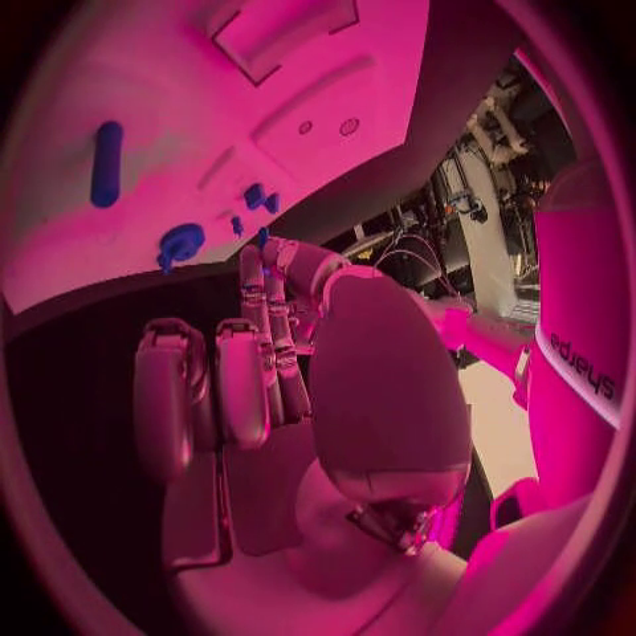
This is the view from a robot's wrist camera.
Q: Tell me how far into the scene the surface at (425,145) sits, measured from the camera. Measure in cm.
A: The camera sees the surface at (425,145) at a depth of 22.3 cm.
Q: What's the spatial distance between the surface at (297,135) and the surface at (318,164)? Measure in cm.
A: The straight-line distance between the surface at (297,135) and the surface at (318,164) is 7.0 cm.
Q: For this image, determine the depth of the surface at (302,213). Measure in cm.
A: From the viewpoint of this photo, the surface at (302,213) is 34.3 cm away.
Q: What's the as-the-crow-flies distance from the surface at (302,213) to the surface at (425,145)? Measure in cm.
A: The vector from the surface at (302,213) to the surface at (425,145) has a length of 26.5 cm.
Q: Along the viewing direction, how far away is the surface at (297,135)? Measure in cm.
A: Seen from the camera, the surface at (297,135) lies at a depth of 13.4 cm.
